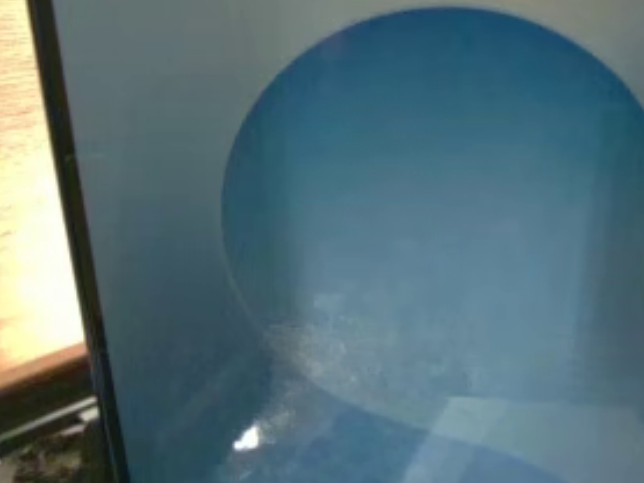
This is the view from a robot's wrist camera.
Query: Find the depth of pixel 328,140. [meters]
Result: As far as I can tell, pixel 328,140 is 0.071 metres from the camera.
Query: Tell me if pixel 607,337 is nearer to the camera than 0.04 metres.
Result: no
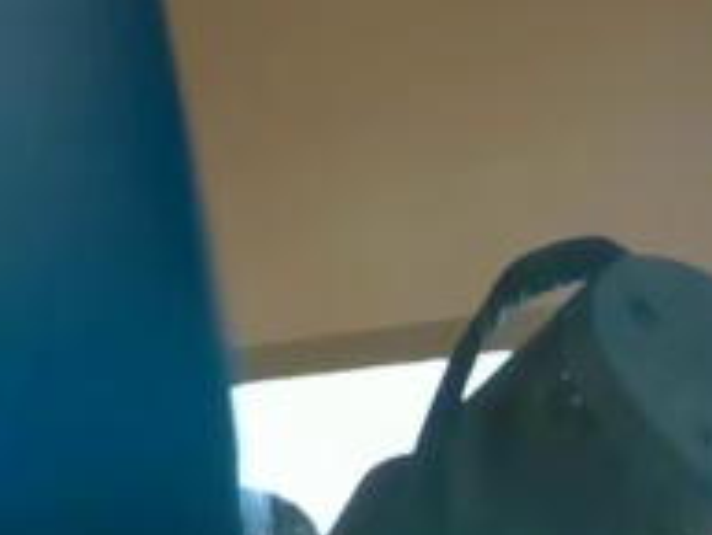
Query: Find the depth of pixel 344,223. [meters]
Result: As far as I can tell, pixel 344,223 is 0.946 metres from the camera.
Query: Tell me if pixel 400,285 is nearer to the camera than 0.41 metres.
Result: no
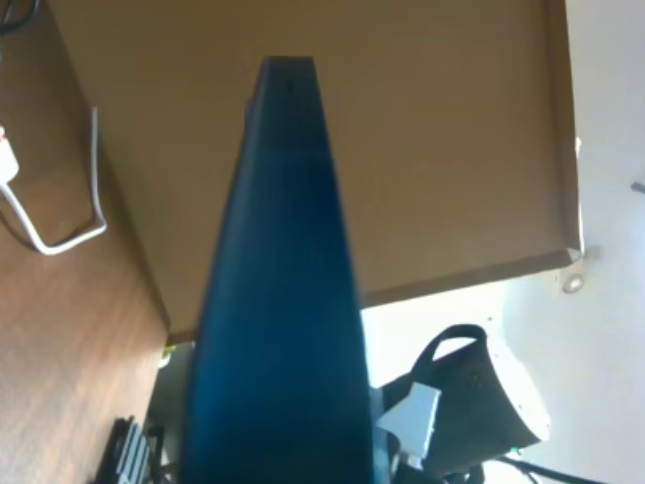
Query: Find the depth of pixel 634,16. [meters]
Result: As far as I can tell, pixel 634,16 is 2.488 metres from the camera.
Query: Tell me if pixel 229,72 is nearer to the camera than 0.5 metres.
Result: no
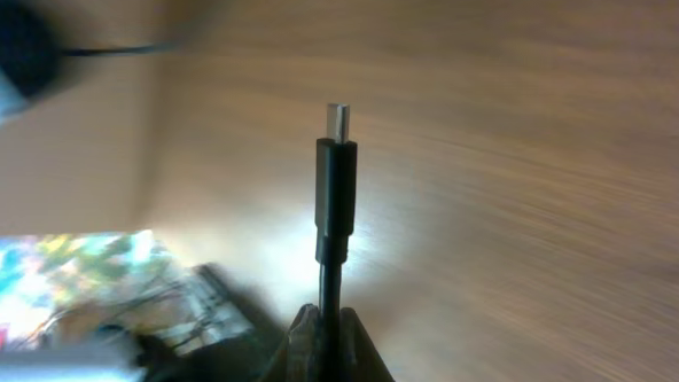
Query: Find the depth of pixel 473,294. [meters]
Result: As far as I can tell, pixel 473,294 is 0.261 metres from the camera.
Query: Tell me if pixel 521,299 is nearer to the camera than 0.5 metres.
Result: yes
